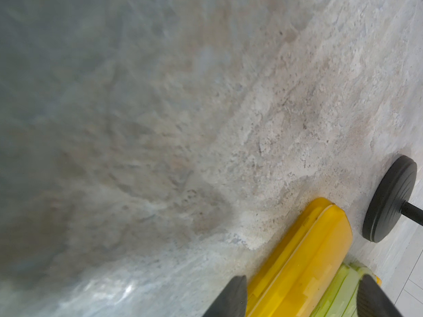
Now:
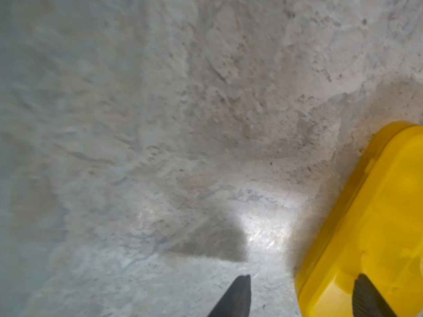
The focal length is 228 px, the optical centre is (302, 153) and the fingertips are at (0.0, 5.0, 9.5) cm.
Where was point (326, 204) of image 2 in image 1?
[270, 247]
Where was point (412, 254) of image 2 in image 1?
[314, 282]
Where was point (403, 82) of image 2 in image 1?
[328, 175]
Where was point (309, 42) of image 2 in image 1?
[305, 144]
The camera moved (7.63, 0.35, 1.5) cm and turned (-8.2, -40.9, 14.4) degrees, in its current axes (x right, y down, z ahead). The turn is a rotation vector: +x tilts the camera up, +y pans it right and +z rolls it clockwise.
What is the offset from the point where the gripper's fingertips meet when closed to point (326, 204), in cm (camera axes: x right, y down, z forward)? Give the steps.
Match in image 1: (270, 247)
Lens distortion: small
Without the rotation = (270, 247) rotated by (8.2, 40.9, -14.4) degrees = (472, 208)
Disparity in x = 472 − 326 = 146 px
Pixels from centre = 472 − 302 = 170 px
Depth = (focal length × move right − pixels from centre × move ahead) / disparity = (228 × 7.63 − 170 × 1.5) / 146 = (1739.64 − 255) / 146 = 1484.64 / 146 = 10.2 cm
Right of the camera ≈ 1.1 cm
Down from the camera ≈ 2.1 cm
Offset = (right, down, depth) − fingertips = (1.1, 2.1, 10.2) − (0.0, 5.0, 9.5) = (1.1, -2.9, 0.7) cm
If I closed now, would that point be between the fingertips? no
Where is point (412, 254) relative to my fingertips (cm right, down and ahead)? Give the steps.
Match in image 1: (314, 282)
Lens distortion: small
Without the rotation = (314, 282) rotated by (8.2, 40.9, -14.4) degrees = (556, 252)
Disparity in x = 556 − 412 = 144 px
Pixels from centre = 556 − 302 = 254 px
Depth = (focal length × move right − pixels from centre × move ahead) / disparity = (228 × 7.63 − 254 × 1.5) / 144 = (1739.64 − 381) / 144 = 1358.64 / 144 = 9.4 cm
Right of the camera ≈ 4.6 cm
Down from the camera ≈ 3.9 cm
Offset = (right, down, depth) − fingertips = (4.6, 3.9, 9.4) − (0.0, 5.0, 9.5) = (4.6, -1.1, -0.1) cm
If I closed now, would that point be between the fingertips? maybe
